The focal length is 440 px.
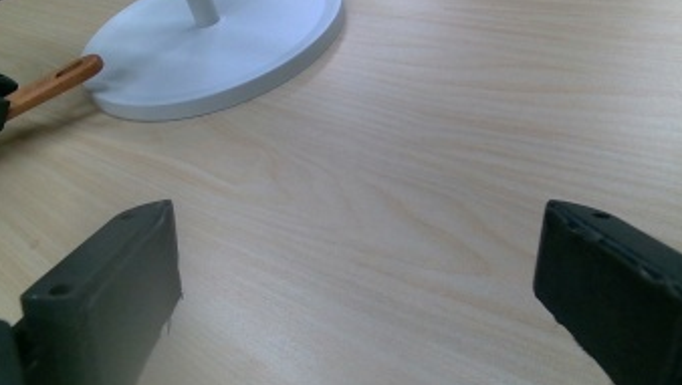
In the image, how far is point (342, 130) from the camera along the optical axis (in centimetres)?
23.6

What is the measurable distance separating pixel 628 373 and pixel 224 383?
0.128 metres

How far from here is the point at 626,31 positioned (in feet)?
0.830

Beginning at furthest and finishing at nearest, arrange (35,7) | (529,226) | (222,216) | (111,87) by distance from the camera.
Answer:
1. (35,7)
2. (111,87)
3. (222,216)
4. (529,226)

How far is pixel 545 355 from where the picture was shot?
147mm

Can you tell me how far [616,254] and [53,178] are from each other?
0.278 meters

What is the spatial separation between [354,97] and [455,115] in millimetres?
58

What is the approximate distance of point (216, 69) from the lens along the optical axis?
0.910 feet

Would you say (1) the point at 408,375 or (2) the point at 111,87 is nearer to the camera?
(1) the point at 408,375

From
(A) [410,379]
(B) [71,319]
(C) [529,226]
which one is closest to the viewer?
(B) [71,319]

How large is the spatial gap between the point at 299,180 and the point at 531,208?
4.14 inches

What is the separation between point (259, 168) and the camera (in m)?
0.227

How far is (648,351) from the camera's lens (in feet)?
0.226

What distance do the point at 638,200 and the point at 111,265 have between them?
0.630ft

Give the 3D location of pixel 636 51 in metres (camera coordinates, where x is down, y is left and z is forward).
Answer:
(-0.075, -0.156, 0.240)

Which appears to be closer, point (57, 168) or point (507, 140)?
point (507, 140)

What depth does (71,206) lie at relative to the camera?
0.757 feet

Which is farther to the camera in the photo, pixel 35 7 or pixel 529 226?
pixel 35 7

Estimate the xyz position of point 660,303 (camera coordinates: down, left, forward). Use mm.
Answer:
(16, -47, 66)

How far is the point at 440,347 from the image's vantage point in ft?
0.505

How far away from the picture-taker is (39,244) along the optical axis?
21.6 centimetres

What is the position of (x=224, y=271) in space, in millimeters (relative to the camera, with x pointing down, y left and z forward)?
(34, 51, 188)

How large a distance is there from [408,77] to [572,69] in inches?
3.36
